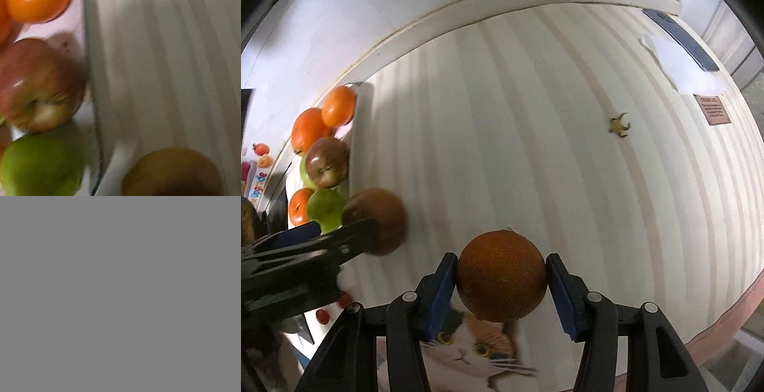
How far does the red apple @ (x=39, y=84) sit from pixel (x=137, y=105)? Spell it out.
Eight centimetres
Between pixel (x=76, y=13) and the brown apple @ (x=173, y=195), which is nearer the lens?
The brown apple @ (x=173, y=195)
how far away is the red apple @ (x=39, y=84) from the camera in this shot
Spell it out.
Twelve centimetres
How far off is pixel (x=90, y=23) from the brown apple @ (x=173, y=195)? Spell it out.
Seventeen centimetres
